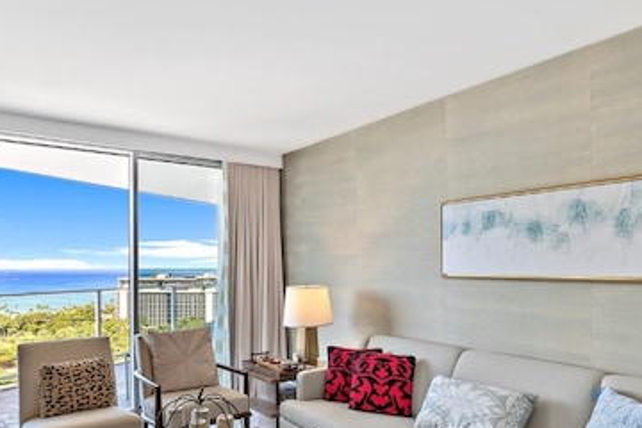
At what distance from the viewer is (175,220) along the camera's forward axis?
553 cm

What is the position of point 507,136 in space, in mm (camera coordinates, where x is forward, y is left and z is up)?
(3241, -1117, 449)

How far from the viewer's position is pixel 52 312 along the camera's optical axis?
487 cm

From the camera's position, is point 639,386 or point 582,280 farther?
point 582,280

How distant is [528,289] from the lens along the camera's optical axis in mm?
3039

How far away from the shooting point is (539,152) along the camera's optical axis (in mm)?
3070

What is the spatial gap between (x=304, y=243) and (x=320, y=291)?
93 centimetres

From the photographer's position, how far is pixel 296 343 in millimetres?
4074

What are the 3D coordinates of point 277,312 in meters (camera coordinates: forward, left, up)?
(4.98, 0.43, -0.98)

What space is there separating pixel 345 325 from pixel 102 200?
3.58 metres

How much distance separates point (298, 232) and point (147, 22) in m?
2.76

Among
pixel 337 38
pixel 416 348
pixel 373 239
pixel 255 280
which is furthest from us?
pixel 255 280

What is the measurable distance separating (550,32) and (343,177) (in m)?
2.08

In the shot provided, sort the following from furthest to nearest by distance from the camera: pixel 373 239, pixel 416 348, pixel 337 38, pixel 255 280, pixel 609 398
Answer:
pixel 255 280, pixel 373 239, pixel 416 348, pixel 337 38, pixel 609 398

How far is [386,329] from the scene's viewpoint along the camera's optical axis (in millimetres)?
3976

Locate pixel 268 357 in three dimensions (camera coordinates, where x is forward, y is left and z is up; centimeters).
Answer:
(425, 45, -122)

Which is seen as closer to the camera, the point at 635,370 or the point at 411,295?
the point at 635,370

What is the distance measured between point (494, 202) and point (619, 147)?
73cm

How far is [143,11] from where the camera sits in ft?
8.00

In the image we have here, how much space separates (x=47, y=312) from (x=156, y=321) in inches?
45.0

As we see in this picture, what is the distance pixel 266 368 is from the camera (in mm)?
3947

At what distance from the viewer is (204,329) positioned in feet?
13.0
